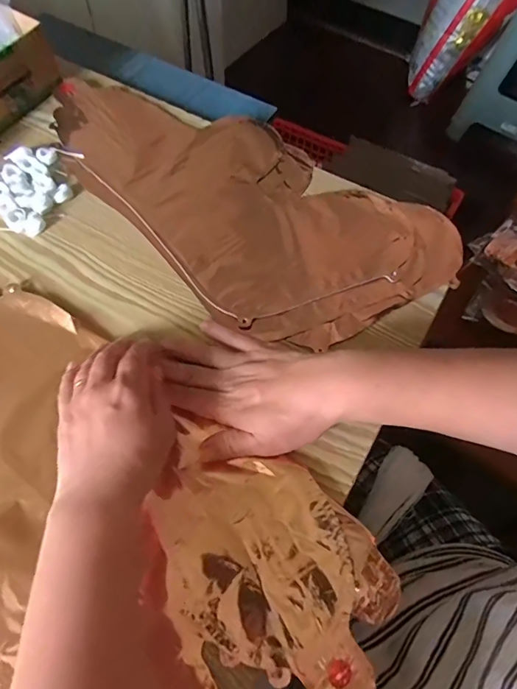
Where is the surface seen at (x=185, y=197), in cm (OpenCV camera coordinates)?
(-7.9, -16.1, 49.3)

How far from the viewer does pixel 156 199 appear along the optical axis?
0.488m

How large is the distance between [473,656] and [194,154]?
1.709 ft

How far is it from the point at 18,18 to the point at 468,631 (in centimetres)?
73.9

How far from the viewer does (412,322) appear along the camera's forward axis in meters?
0.416

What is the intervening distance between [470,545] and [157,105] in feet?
2.036

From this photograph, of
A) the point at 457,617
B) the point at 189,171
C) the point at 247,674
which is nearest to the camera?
the point at 247,674

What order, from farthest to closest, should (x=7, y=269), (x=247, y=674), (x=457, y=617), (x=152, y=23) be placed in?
1. (x=152, y=23)
2. (x=7, y=269)
3. (x=457, y=617)
4. (x=247, y=674)

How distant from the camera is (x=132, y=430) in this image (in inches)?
11.89

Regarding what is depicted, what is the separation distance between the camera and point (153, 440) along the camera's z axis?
31.1 cm

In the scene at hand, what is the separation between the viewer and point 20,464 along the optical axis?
350 mm

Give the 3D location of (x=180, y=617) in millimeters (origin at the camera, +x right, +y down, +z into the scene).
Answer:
(-53, 187, 310)

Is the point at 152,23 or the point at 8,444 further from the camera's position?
the point at 152,23

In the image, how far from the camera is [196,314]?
41.6cm

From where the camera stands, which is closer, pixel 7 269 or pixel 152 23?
pixel 7 269

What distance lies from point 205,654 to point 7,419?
230 millimetres

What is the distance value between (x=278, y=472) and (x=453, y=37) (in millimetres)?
2056

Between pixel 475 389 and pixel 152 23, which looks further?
pixel 152 23

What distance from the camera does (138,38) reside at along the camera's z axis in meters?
1.171

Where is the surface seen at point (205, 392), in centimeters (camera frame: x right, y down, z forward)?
(-4.2, 3.9, 36.1)

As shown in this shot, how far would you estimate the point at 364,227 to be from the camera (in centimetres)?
47.6

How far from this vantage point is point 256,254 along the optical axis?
45.4 cm

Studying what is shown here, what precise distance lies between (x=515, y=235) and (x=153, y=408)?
29.83 inches
